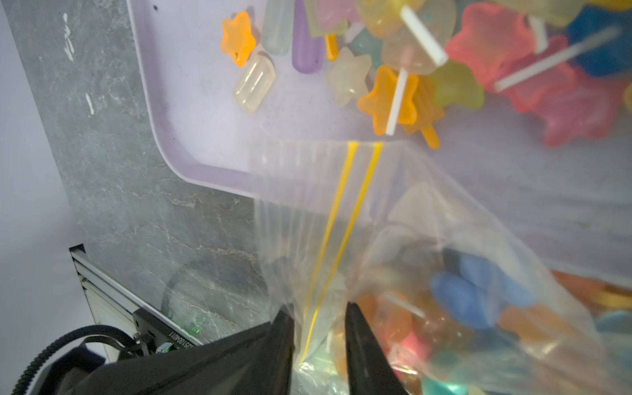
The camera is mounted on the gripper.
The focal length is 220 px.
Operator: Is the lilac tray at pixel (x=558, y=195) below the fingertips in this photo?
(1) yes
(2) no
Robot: (2) no
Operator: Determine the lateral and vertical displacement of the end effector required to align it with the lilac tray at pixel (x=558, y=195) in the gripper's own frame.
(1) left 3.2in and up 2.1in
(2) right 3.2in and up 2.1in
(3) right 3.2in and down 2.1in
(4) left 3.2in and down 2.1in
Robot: (2) right 3.2in and up 2.1in
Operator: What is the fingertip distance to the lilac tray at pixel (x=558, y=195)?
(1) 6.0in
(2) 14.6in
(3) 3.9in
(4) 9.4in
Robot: (3) 3.9in
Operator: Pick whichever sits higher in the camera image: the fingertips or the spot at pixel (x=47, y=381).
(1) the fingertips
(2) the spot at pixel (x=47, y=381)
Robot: (1) the fingertips
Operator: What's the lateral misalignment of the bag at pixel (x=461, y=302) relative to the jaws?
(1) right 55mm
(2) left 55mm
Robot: (1) right 55mm
